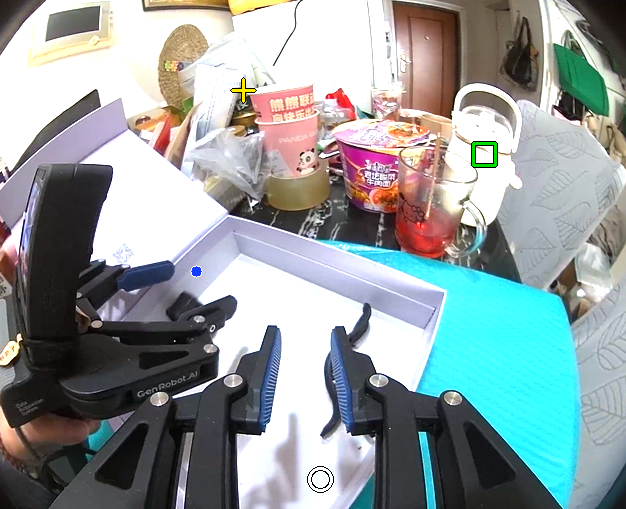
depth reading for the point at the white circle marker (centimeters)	11.8
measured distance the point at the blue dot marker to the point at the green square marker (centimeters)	35.0
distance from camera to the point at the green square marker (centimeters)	22.6
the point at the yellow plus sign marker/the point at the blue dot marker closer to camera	point at the blue dot marker
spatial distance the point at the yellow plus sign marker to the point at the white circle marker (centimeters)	53.0
